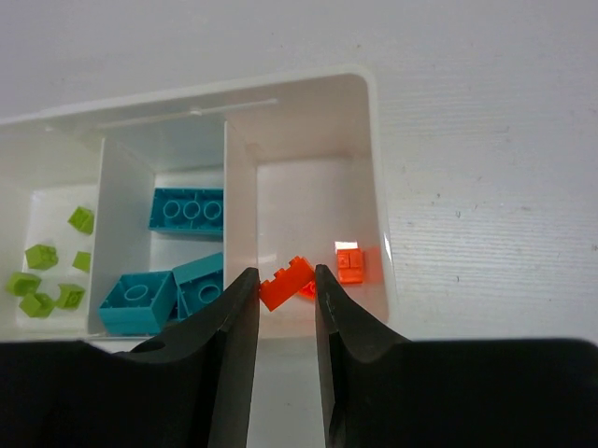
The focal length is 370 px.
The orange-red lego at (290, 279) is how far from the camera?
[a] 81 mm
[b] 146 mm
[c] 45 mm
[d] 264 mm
[b]
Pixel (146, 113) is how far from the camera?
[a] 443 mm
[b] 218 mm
[b]
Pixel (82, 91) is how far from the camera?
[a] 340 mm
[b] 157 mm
[a]
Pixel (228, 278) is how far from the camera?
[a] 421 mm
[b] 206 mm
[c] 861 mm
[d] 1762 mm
[b]
